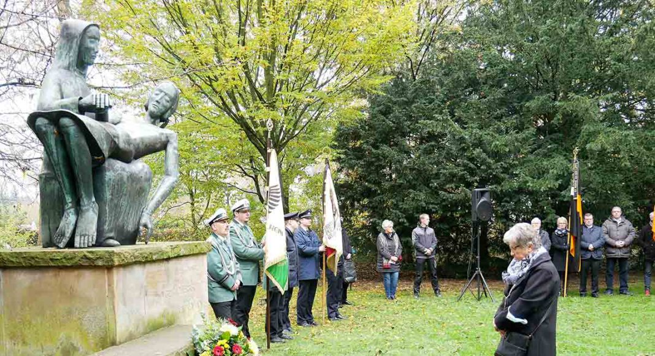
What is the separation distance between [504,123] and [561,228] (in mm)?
3551

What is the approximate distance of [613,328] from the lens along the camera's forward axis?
28.6 feet

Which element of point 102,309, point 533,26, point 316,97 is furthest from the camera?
point 533,26

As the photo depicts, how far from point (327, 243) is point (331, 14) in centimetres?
457

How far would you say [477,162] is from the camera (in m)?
15.1

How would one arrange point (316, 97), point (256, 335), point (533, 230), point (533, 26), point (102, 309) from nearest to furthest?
point (102, 309)
point (533, 230)
point (256, 335)
point (316, 97)
point (533, 26)

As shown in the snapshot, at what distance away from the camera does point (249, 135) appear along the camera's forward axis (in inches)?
485

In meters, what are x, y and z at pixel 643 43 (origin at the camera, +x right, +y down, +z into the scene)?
(6.94, -2.96, 12.38)

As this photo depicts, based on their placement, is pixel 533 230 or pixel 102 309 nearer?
pixel 102 309

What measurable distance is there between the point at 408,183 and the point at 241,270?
9.40 meters

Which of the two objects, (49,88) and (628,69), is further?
(628,69)

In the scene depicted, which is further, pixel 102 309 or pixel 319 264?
pixel 319 264

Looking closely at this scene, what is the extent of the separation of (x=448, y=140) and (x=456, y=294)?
14.5 ft

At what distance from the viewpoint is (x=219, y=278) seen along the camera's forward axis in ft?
19.7

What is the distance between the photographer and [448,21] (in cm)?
1812

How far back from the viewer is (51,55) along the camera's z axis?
639 centimetres

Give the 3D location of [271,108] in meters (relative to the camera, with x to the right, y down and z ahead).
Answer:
(-1.16, -1.43, 11.67)

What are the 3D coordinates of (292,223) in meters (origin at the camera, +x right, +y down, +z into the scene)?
(-0.58, 0.75, 9.28)

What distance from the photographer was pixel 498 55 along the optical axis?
50.6 feet

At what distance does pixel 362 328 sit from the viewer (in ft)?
29.8

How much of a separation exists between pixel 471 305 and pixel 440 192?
4.41 meters

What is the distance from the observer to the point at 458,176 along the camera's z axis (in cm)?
1520

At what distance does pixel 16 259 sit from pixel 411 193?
42.1ft
